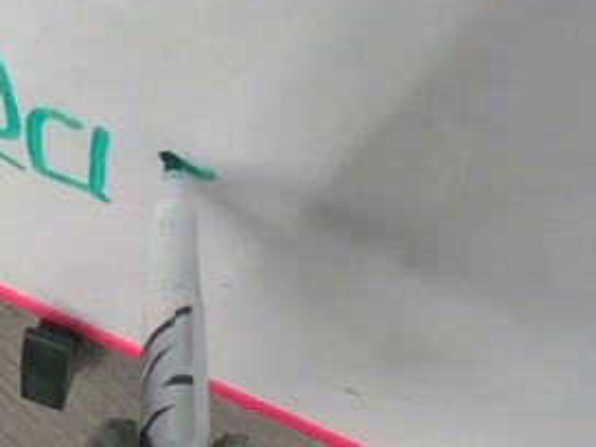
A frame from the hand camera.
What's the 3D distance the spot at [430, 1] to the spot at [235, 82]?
Roughly 4.0 centimetres.
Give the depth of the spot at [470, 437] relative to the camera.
Estimated at 22.2 centimetres.
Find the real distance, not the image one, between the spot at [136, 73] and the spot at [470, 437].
About 11.7 centimetres apart.
